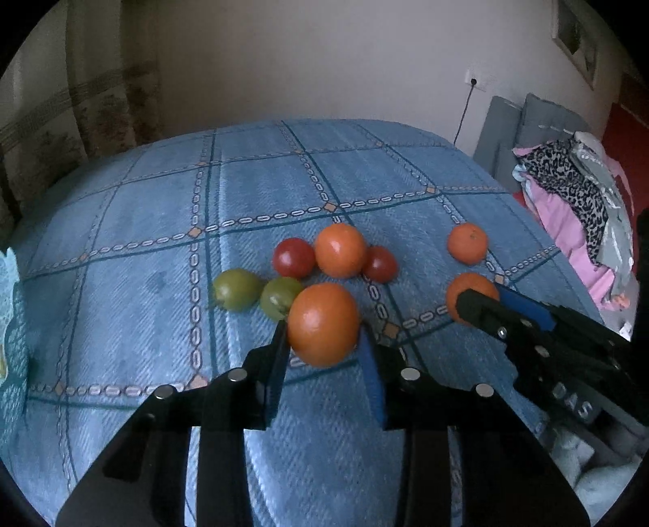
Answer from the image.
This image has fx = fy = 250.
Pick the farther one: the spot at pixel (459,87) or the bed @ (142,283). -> The spot at pixel (459,87) is further away.
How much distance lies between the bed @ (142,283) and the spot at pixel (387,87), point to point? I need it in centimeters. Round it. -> That's roughly 122 cm.
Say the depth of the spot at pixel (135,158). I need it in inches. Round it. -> I'd estimate 11 in.
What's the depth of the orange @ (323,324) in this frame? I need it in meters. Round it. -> Close to 0.11 m.
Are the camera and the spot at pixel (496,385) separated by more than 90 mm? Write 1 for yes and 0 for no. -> 1
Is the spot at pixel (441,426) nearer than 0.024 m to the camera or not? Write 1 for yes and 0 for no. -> 0
